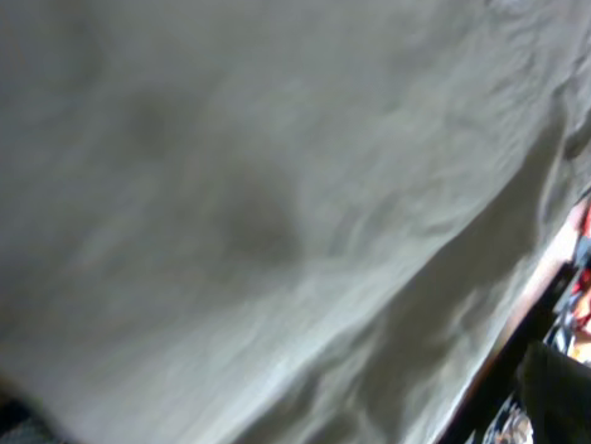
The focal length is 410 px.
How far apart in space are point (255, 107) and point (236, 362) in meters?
0.076

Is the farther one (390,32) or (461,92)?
(461,92)

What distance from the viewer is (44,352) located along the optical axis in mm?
87

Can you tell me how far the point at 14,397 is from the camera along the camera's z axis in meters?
0.086

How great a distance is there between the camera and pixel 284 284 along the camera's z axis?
131 millimetres

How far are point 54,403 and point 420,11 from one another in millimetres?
140

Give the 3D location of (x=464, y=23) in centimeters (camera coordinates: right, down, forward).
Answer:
(6.2, -7.3, 14.6)

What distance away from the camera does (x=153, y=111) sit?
8.7 cm

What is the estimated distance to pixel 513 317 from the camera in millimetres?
420

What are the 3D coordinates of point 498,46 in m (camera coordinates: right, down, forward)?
(0.087, -0.075, 0.168)

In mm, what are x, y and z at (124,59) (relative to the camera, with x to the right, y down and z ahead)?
(-32, -31, 80)

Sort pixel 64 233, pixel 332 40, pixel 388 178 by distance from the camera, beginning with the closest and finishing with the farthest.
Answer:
pixel 64 233, pixel 332 40, pixel 388 178

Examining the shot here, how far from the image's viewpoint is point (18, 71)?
2.76 inches

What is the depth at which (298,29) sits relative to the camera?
102 millimetres

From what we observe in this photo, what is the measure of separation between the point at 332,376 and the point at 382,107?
0.108 meters

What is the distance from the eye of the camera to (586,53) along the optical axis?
0.240 metres

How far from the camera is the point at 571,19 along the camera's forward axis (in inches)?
8.29

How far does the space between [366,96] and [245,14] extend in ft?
0.159

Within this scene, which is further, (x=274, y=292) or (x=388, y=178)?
(x=388, y=178)

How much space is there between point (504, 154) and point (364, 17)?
13.5 cm

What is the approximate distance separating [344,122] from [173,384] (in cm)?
8.8

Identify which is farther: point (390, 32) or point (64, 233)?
point (390, 32)

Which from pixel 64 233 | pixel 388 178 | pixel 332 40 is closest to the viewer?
pixel 64 233
